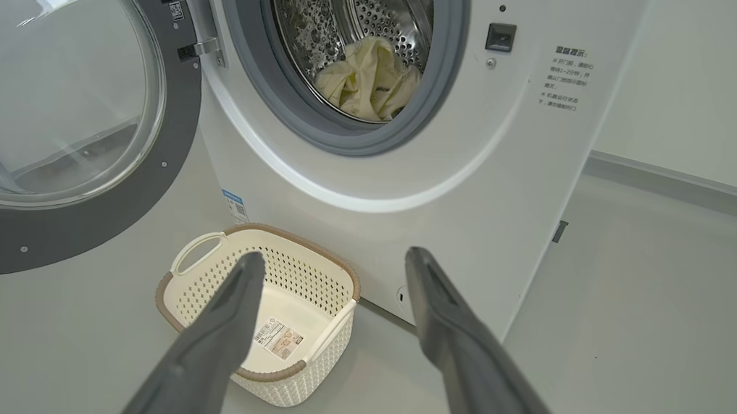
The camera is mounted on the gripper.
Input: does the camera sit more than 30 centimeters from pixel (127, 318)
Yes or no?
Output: Yes.
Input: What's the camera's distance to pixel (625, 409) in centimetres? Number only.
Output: 51.9
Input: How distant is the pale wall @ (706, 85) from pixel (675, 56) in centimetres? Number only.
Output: 8.4
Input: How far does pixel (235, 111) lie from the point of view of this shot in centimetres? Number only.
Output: 55.1
